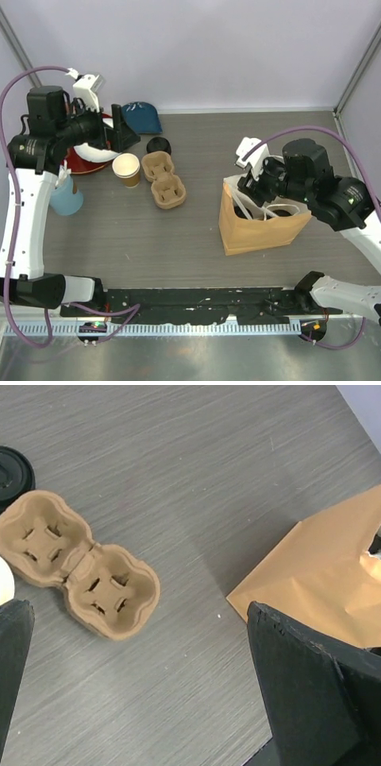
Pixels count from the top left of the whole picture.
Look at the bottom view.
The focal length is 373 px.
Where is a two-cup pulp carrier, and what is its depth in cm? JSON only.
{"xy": [76, 564], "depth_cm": 44.8}
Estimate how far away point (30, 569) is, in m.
0.437
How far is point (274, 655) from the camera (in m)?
0.120
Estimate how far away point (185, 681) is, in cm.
52.4
